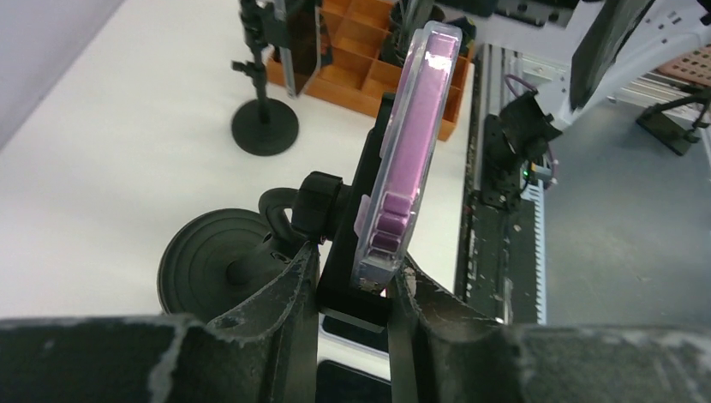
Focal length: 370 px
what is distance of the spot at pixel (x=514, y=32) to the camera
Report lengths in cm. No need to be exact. about 78 centimeters
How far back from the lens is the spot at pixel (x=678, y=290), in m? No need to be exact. about 0.61 meters
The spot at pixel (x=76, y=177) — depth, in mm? about 542 millimeters
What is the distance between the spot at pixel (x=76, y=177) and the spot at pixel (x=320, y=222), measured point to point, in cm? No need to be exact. about 58 centimeters
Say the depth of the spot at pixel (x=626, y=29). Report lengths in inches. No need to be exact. about 7 inches
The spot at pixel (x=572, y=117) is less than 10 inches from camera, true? no
